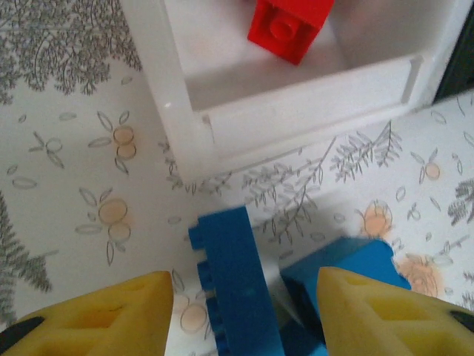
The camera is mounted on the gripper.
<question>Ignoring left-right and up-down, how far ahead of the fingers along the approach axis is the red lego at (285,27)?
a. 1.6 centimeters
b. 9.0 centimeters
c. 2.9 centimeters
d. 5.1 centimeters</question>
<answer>b</answer>
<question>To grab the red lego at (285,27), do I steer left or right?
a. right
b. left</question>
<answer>a</answer>
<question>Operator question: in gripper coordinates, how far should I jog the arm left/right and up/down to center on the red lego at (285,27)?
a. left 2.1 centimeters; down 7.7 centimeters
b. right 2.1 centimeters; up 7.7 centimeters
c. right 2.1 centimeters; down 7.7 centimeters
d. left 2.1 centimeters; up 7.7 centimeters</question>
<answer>b</answer>
